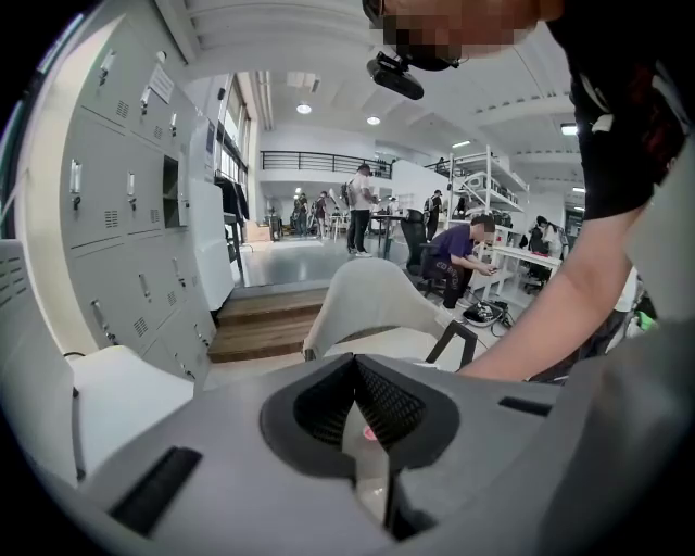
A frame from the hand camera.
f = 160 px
[request] Find which of pixel (239, 262) and the chair seen at (375, 305) lies farther from the camera. Answer in a sentence.
[reply] The more distant is pixel (239, 262).
[request] Distance between pixel (307, 332) and pixel (272, 280) please
Round it. Tell me briefly.
[reply] Just about 0.8 m.
[request] Let me know the depth of pixel (243, 276). Round it. Tell me briefly.
[reply] Approximately 1.8 m.
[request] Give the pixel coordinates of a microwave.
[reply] There isn't a microwave in this view.
